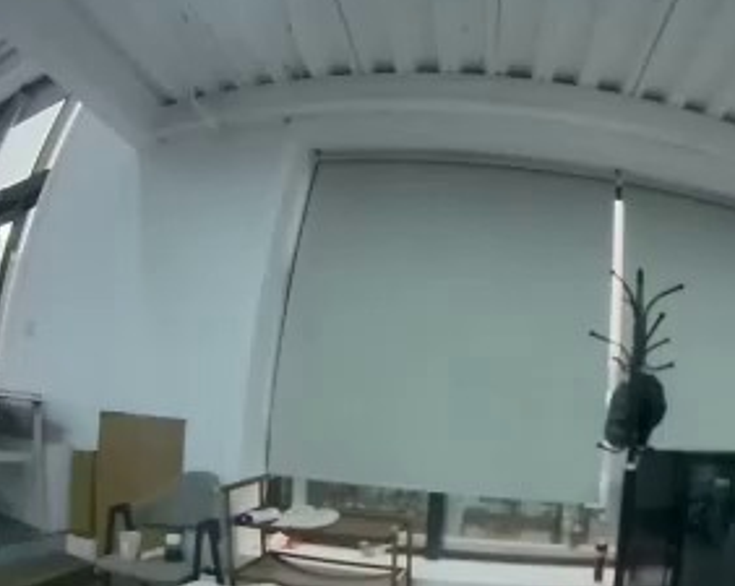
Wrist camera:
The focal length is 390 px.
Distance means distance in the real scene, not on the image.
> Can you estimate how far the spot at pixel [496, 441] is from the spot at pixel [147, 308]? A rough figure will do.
Roughly 1.9m.
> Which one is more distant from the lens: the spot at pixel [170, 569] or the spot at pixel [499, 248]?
The spot at pixel [499, 248], I'd say.
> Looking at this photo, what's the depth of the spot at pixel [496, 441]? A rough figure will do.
Its depth is about 1.6m.
